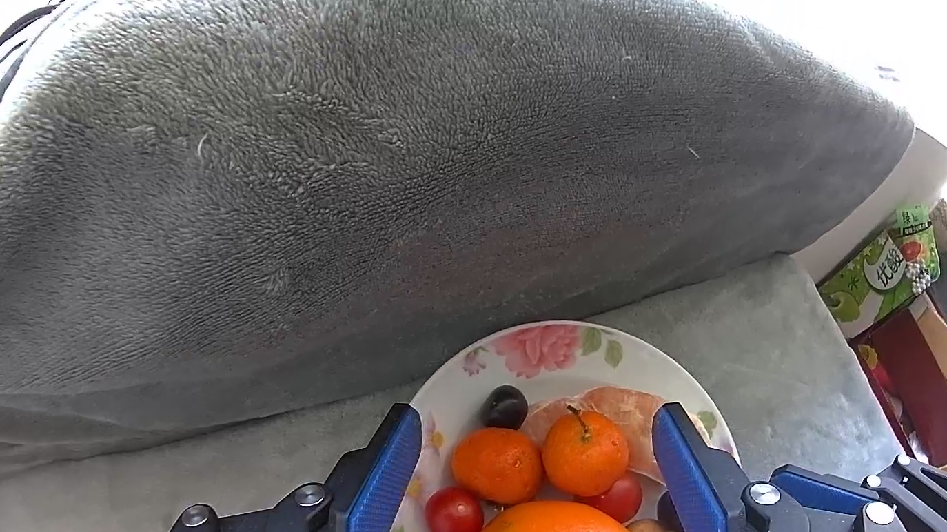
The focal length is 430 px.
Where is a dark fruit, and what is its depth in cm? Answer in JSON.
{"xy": [504, 408], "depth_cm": 18.5}
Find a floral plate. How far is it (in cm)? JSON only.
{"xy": [551, 359], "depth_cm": 21.5}
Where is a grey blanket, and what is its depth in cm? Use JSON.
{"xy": [275, 182], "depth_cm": 7.4}
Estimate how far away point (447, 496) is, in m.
0.155
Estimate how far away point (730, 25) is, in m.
0.106
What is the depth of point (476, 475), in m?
0.161
